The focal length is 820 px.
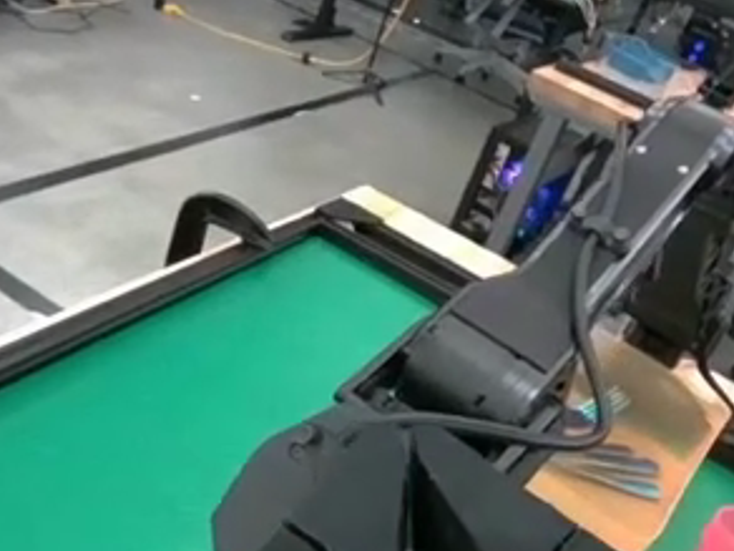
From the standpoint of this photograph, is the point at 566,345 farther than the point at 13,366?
No

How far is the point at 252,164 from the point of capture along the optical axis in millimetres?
3034

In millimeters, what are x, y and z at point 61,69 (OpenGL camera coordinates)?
(-1228, 824, -3253)

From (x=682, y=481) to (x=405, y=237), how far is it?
399 mm

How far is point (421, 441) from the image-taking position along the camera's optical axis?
0.328ft

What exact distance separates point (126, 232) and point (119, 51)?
5.041 feet

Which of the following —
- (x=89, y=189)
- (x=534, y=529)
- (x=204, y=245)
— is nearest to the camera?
(x=534, y=529)

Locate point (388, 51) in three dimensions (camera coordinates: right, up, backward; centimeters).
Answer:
(11.7, 130.4, -486.2)

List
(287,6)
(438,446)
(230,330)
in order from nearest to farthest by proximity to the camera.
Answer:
(438,446), (230,330), (287,6)

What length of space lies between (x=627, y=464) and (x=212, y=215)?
0.451m

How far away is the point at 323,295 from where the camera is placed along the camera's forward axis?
794 millimetres

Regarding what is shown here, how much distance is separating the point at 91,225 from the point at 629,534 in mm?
2023

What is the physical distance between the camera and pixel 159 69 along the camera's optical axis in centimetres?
356.3

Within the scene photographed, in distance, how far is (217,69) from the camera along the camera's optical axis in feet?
12.432

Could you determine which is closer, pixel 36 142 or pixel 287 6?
pixel 36 142

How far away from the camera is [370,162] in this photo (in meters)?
3.422

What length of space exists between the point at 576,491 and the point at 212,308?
34.3cm

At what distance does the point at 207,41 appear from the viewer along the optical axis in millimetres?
4085

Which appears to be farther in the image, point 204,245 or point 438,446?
point 204,245

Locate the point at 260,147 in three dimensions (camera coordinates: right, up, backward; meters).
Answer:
(-0.424, 0.499, -3.219)

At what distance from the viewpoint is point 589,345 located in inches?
14.30

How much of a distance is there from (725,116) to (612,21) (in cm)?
425.7

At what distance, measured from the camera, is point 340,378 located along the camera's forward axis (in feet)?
2.260
